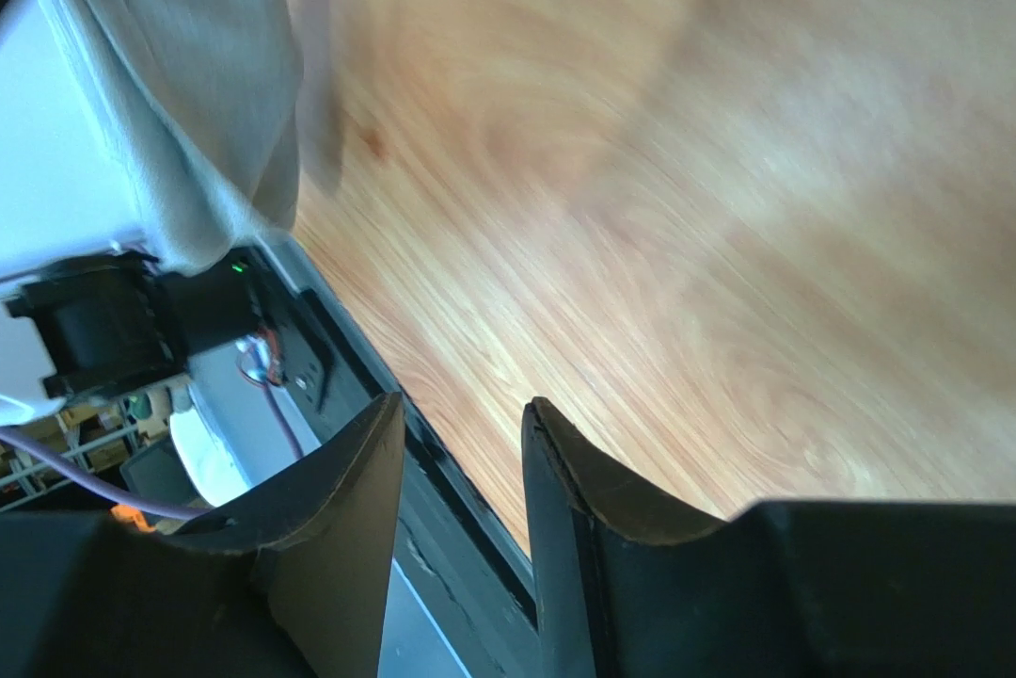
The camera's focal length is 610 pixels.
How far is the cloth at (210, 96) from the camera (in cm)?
23.3
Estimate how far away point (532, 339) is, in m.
0.23
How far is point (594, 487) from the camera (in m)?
0.09
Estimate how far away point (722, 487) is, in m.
0.18
